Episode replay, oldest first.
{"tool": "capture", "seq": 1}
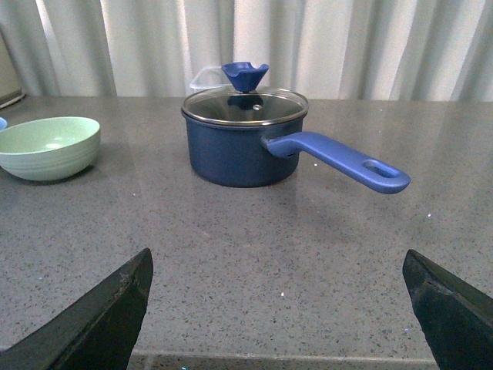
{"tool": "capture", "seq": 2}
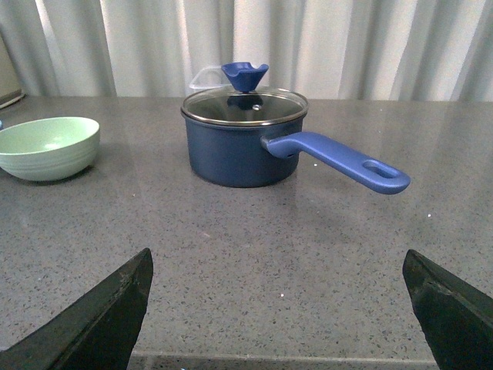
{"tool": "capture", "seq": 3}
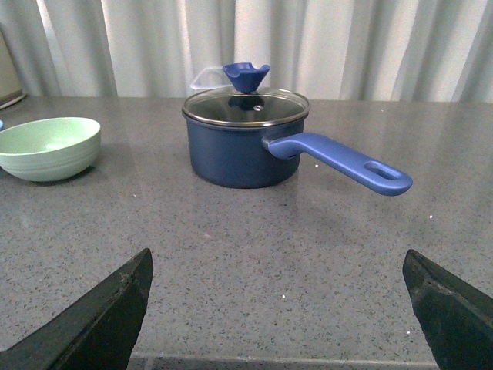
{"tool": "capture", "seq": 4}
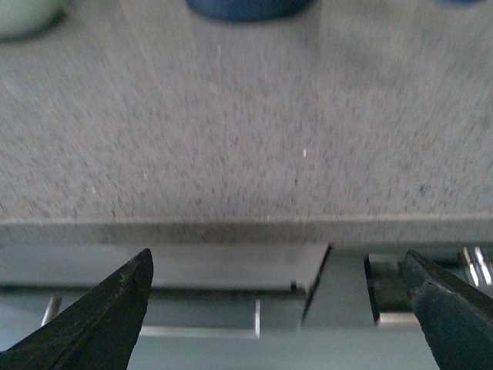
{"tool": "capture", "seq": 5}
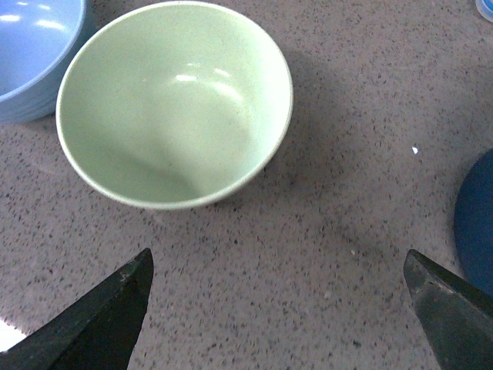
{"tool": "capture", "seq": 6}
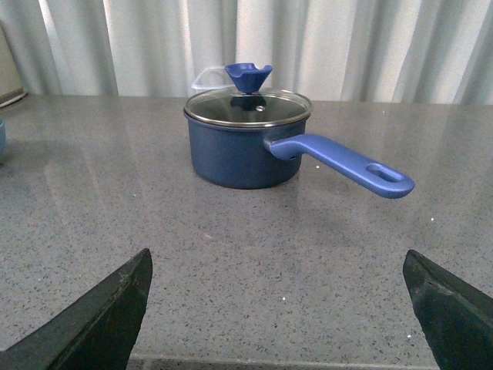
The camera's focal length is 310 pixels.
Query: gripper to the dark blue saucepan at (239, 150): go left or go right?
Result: left
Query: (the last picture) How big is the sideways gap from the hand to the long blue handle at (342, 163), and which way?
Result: right: 6.9 cm
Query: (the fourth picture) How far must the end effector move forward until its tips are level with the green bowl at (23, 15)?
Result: roughly 26.6 cm
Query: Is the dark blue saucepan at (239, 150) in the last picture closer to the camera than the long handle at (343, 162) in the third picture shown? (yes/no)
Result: no
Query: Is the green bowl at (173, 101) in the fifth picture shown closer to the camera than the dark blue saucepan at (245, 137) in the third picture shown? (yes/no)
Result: yes
